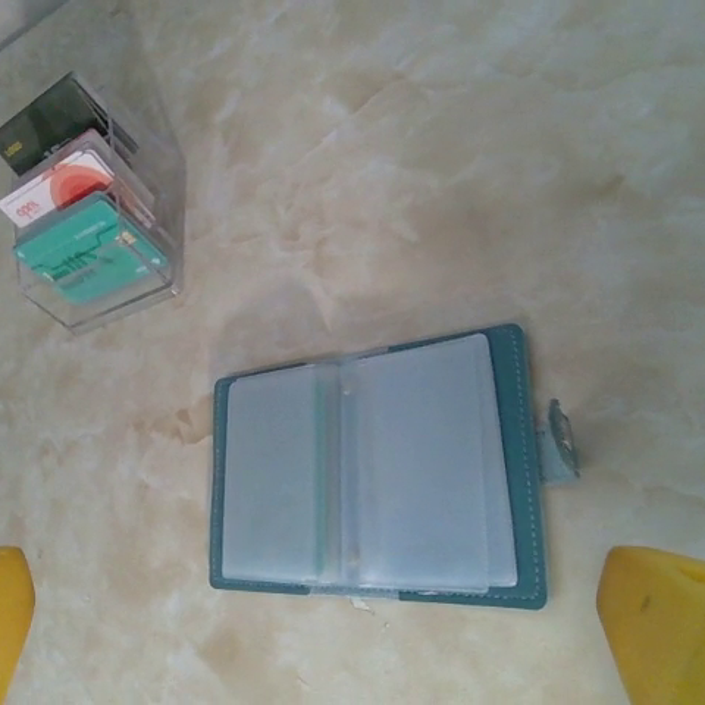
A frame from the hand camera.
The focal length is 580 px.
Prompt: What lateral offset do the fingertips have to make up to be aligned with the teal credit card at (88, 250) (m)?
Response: Left: 0.136 metres

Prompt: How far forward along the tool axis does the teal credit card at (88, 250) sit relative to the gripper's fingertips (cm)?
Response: Approximately 27.8 centimetres

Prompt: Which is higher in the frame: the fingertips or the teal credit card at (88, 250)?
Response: The teal credit card at (88, 250)

